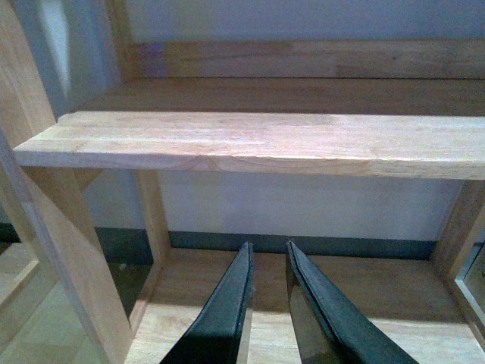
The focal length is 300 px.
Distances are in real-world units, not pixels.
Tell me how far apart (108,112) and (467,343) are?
2.281ft

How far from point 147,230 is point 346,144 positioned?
1.651 ft

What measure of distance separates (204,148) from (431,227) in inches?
23.09

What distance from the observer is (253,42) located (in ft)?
1.564

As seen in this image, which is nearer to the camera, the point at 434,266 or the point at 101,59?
the point at 101,59

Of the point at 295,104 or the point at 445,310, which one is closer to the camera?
the point at 295,104

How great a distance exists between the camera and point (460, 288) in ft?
1.997

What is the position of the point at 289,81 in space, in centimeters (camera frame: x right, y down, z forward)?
(7.4, -16.4, 47.5)

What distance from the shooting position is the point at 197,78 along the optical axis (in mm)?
501

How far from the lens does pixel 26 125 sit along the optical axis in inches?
11.51

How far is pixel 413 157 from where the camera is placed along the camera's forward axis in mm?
251

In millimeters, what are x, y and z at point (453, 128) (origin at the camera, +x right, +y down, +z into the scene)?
(214, -58, 303)

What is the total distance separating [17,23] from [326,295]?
1.156 feet

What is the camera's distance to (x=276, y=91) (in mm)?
428

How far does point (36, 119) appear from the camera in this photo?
0.303m

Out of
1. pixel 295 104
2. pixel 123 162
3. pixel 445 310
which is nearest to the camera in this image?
pixel 123 162

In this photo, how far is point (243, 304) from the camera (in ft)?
0.232
